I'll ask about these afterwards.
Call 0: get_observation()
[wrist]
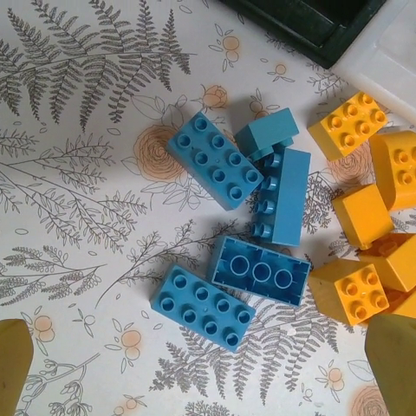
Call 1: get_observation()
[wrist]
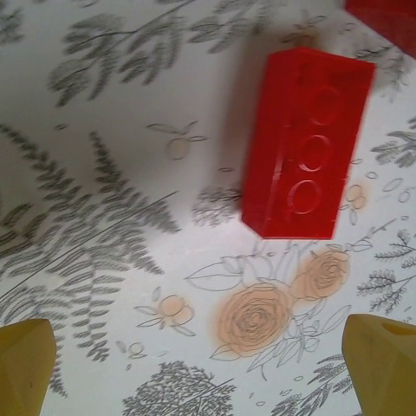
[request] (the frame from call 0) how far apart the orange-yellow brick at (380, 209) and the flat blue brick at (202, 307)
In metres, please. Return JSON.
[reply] {"estimate_m": 0.151}
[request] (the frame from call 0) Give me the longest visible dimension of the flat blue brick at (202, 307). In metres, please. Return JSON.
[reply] {"estimate_m": 0.063}
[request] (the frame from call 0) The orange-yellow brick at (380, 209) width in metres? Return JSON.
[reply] {"estimate_m": 0.035}
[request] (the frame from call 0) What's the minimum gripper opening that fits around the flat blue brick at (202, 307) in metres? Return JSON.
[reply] {"estimate_m": 0.032}
